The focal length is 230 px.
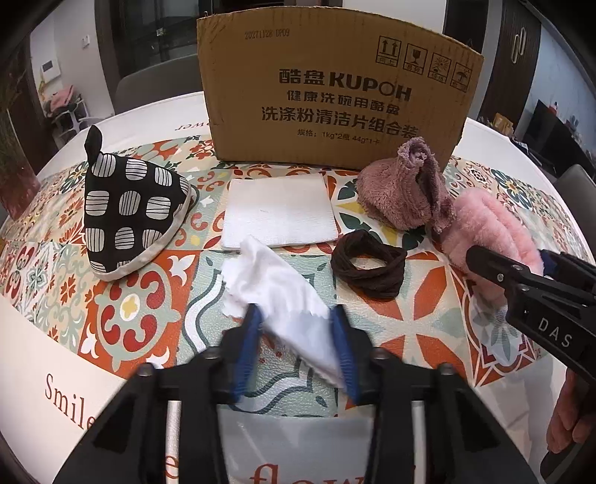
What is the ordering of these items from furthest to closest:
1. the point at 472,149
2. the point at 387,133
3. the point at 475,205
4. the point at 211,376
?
the point at 472,149 > the point at 387,133 > the point at 475,205 > the point at 211,376

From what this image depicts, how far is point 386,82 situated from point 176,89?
0.599 m

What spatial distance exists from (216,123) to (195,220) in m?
0.089

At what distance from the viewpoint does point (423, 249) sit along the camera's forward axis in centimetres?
15.3

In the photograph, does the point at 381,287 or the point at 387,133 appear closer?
the point at 381,287

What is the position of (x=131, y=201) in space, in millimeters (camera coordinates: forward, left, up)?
(121, 109, 34)

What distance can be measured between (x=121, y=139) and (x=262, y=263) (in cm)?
40.7

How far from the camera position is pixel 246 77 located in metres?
0.134

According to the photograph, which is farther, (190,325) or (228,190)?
(228,190)

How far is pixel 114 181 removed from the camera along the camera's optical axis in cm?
10.4

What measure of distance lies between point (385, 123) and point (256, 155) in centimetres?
11.9

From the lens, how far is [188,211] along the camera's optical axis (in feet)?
0.565

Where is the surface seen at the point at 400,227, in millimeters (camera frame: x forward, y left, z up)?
(155, -78, 19)

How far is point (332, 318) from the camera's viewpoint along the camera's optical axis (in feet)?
0.374

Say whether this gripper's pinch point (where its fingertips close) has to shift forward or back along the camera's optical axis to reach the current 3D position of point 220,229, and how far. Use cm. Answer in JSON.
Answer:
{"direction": "forward", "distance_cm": 3.1}

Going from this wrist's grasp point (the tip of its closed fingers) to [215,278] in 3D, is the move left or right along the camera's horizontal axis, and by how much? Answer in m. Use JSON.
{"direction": "left", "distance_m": 0.050}

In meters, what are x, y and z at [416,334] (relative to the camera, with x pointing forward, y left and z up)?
(0.117, -0.072, -0.048)

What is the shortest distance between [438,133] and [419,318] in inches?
5.97

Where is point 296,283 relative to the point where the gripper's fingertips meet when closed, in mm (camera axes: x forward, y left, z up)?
(1, -1, 17)

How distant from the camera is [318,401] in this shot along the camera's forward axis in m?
0.097

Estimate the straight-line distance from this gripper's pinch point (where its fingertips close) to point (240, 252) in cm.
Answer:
5.3

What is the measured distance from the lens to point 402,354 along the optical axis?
0.110 meters

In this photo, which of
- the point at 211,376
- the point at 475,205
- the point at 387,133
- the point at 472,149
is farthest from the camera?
the point at 472,149

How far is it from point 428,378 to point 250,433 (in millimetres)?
86

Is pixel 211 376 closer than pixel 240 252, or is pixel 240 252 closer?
pixel 211 376

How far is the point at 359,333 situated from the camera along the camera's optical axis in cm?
9.3

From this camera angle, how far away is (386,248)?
0.456 feet
